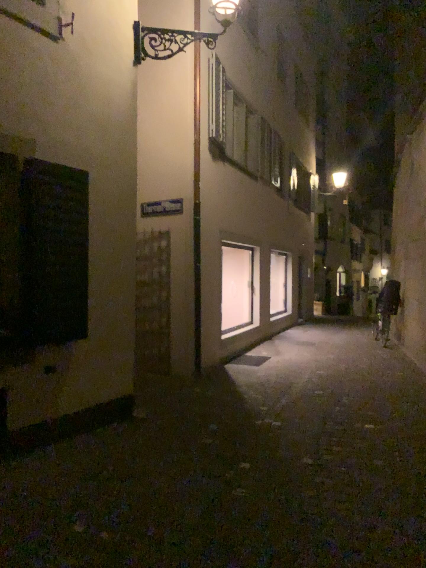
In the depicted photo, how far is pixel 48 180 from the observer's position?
392 centimetres

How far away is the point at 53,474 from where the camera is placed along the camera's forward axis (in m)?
3.50

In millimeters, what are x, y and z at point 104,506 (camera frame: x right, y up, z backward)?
(-706, -1494, -3117)

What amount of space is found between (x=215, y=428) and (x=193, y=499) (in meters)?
1.35

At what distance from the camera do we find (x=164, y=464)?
379 centimetres

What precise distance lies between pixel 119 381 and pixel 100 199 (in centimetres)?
186

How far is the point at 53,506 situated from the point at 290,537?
153 cm

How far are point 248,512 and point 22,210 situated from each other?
285cm

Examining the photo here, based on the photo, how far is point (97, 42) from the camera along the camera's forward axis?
15.0 feet

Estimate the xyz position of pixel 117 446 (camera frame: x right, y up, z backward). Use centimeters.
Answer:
(-81, -144, -408)

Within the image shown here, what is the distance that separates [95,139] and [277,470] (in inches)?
132

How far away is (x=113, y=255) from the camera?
4.80m

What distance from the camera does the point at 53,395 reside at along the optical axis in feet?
13.6

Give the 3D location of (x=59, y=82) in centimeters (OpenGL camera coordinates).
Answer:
(-132, 170, -414)

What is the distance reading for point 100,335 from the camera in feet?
15.3

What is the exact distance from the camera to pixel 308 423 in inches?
189

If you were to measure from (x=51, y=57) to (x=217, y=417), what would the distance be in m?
3.71

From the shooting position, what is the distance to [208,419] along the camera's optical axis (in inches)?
190
